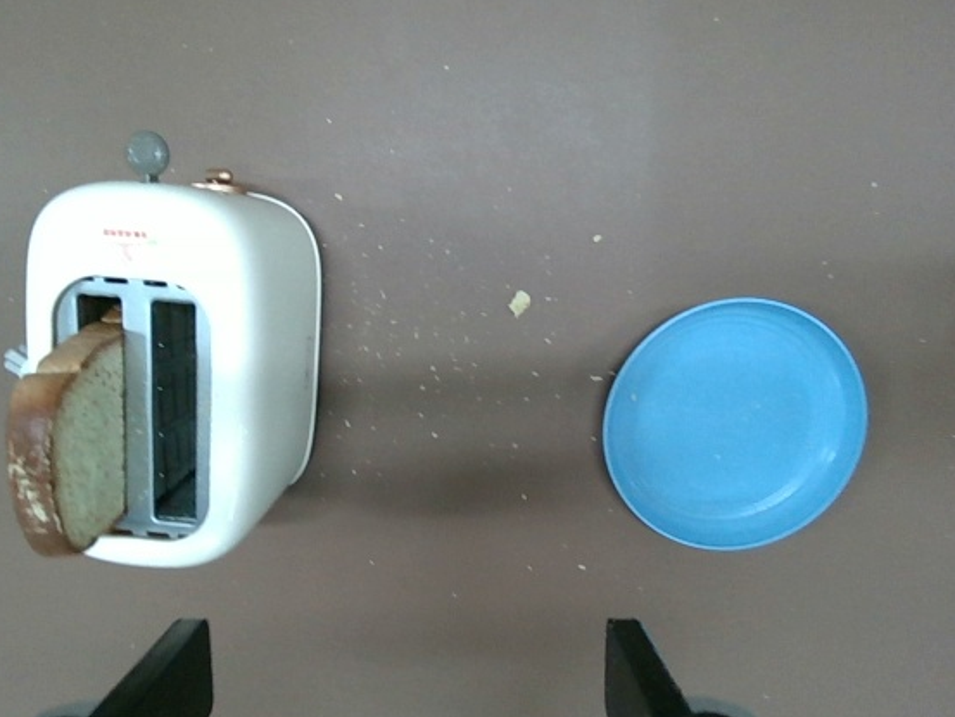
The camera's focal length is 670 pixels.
How far is it, along the gripper's heading, from the fingertips to the toaster at (x=242, y=356) (inches)? Roughly is fine.

That'd be 8 inches.

If the gripper were to line up with the toaster at (x=242, y=356), would it shift left or right?

Should be left.

